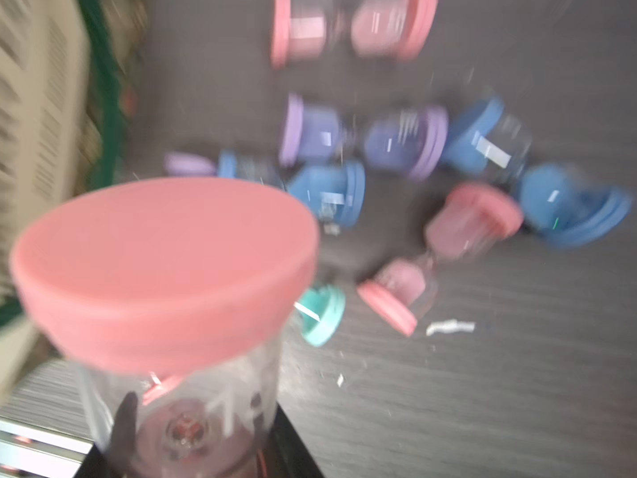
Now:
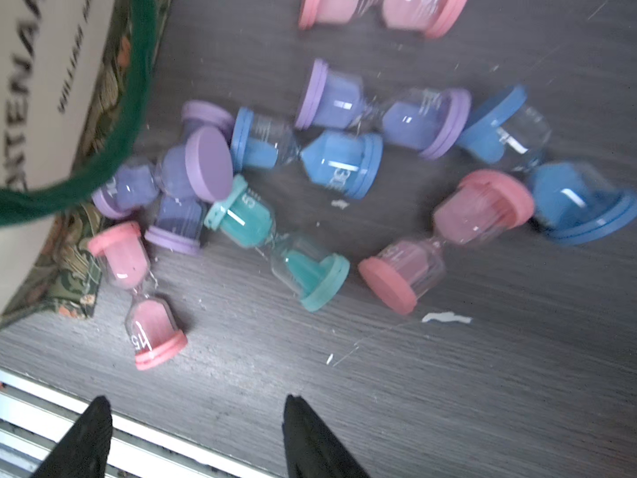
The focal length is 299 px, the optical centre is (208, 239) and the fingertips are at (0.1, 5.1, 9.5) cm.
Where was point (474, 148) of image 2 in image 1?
[457, 164]
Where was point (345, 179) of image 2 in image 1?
[333, 214]
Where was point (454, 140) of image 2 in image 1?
[436, 160]
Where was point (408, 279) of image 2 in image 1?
[406, 301]
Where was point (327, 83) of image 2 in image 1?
[305, 121]
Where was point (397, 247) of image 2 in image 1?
[392, 269]
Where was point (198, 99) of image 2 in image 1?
[178, 150]
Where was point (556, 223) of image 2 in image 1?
[547, 228]
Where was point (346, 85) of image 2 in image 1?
[324, 118]
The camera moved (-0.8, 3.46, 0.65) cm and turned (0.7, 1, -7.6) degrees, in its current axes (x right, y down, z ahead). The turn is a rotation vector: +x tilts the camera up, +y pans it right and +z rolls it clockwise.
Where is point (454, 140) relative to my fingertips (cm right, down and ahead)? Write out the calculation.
Same point in image 1: (436, 160)
Lens distortion: small
With the camera's turn undone = (436, 160) rotated by (-0.7, -1, 7.6) degrees = (435, 195)
Parallax in y = 195 − 140 = 55 px
Pixels from centre = 195 − 239 = -44 px
Depth = (focal length × move down − pixels from centre × move ahead) / parallax = (299 × 3.46 − (-44) × 0.65) / 55 = (1034.54 − (-28.6)) / 55 = 1063.14 / 55 = 19.3 cm
Right of the camera ≈ 16.0 cm
Down from the camera ≈ -6.0 cm
Offset = (right, down, depth) − fingertips = (16.0, -6.0, 19.3) − (0.1, 5.1, 9.5) = (15.9, -11.1, 9.8) cm
If I closed now, would that point be between the fingertips? no
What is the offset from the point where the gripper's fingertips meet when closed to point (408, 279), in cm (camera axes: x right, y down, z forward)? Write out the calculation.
Same point in image 1: (406, 301)
Lens distortion: small
With the camera's turn undone = (406, 301) rotated by (-0.7, -1, 7.6) degrees = (389, 329)
Parallax in y = 329 − 279 = 50 px
Pixels from centre = 329 − 239 = 90 px
Depth = (focal length × move down − pixels from centre × move ahead) / parallax = (299 × 3.46 − 90 × 0.65) / 50 = (1034.54 − 58.5) / 50 = 976.04 / 50 = 19.5 cm
Right of the camera ≈ 13.1 cm
Down from the camera ≈ 2.4 cm
Offset = (right, down, depth) − fingertips = (13.1, 2.4, 19.5) − (0.1, 5.1, 9.5) = (13.0, -2.7, 10.0) cm
If I closed now, would that point be between the fingertips? no
